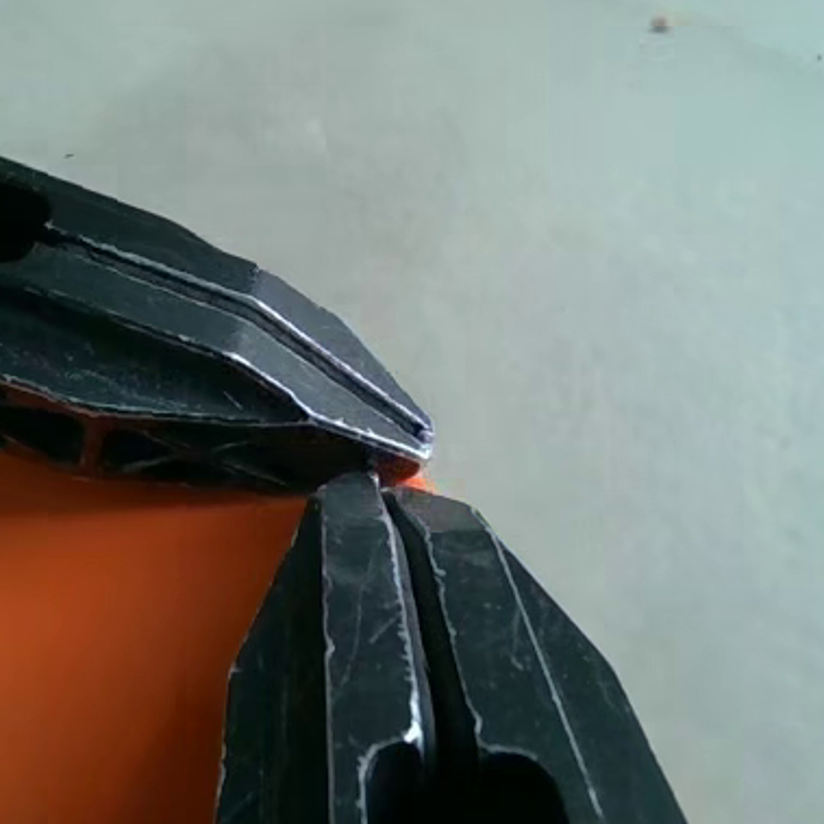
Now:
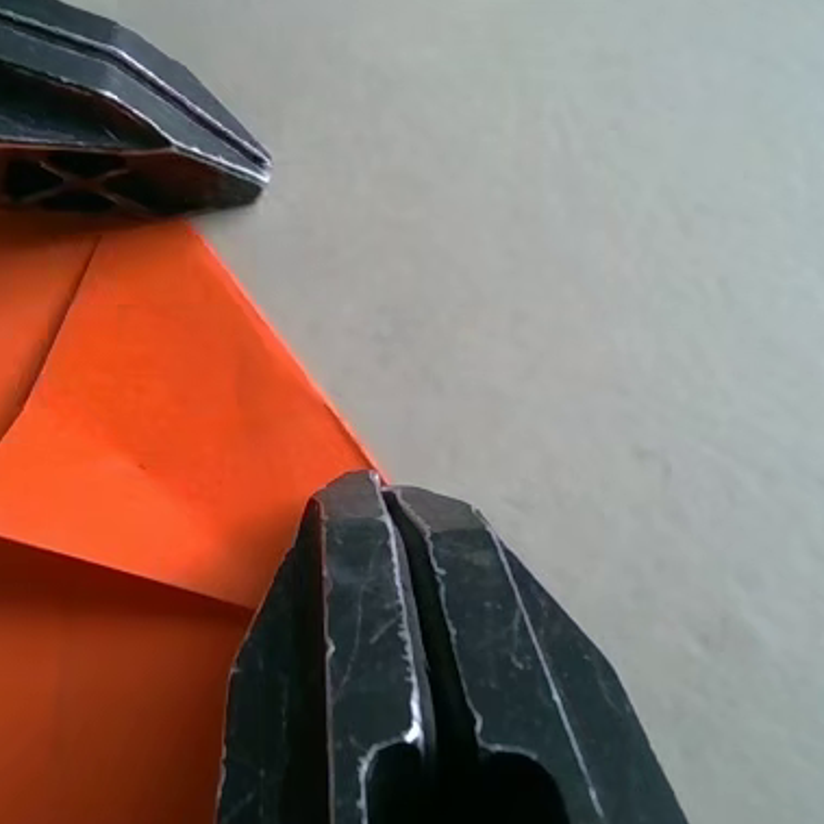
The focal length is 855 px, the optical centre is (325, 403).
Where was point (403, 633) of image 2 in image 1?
on the gripper
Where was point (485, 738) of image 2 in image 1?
on the gripper
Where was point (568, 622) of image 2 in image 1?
on the gripper
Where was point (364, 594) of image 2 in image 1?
on the gripper
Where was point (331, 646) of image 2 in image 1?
on the gripper
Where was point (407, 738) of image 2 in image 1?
on the gripper
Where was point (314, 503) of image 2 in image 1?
on the gripper
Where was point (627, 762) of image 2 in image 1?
on the gripper
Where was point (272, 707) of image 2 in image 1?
on the gripper
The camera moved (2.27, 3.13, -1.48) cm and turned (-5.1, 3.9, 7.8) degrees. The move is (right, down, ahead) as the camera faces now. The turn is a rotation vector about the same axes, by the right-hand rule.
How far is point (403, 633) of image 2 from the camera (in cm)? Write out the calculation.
Match in image 1: it moves with the camera, so can't triangulate
Depth by eye ≈ 6.6 cm
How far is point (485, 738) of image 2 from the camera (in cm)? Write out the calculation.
Match in image 1: it moves with the camera, so can't triangulate
Depth by eye ≈ 5.8 cm
